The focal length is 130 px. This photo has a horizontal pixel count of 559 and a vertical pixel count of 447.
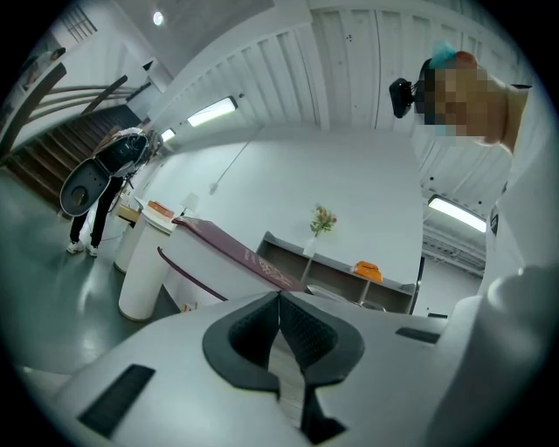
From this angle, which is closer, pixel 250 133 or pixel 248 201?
pixel 248 201

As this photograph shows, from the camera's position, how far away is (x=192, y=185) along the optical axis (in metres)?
1.810

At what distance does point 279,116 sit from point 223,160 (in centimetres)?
113.5

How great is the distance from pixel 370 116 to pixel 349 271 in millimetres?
1770

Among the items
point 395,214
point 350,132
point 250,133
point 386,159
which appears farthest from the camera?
point 250,133

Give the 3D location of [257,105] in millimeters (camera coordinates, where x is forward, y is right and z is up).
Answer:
(1657, -364, 1916)

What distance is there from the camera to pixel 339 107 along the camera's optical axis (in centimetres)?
121.3

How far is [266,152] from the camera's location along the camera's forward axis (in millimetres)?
1554

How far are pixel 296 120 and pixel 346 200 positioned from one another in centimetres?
162.0

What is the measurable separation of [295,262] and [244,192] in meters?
0.899

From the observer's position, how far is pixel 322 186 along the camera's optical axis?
41.44 inches

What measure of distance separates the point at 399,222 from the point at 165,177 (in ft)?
14.491

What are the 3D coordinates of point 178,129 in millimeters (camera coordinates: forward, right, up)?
(2788, -2975, 2807)

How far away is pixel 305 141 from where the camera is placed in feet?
4.666

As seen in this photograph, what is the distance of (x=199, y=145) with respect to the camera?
2.732 meters

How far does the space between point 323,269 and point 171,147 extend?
5.625 metres

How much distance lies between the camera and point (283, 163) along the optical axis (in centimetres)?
134.2

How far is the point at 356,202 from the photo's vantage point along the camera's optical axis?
89.2 centimetres

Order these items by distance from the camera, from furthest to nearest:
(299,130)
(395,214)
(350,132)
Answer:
(299,130) → (350,132) → (395,214)

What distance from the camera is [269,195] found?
3.921 feet

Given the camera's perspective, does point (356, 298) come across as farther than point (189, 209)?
No

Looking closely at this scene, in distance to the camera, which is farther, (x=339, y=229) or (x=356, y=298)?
(x=339, y=229)

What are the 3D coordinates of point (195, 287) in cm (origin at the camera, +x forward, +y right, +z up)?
(97.4, -74.2, -55.0)
